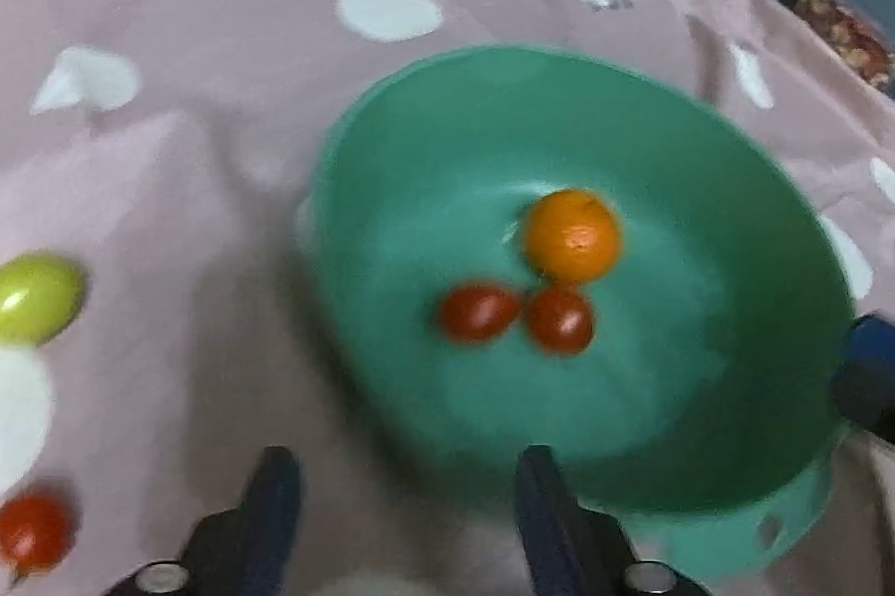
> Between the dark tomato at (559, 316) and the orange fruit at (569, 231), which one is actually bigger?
The orange fruit
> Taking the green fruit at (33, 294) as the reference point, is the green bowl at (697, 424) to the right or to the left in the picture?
Right
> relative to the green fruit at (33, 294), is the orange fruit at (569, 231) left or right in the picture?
Right
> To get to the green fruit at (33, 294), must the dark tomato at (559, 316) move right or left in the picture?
Left
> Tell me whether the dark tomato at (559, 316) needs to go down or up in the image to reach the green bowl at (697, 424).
Down
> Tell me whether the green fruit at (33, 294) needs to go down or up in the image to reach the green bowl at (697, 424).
Down
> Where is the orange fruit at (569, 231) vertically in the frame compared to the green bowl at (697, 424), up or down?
Up
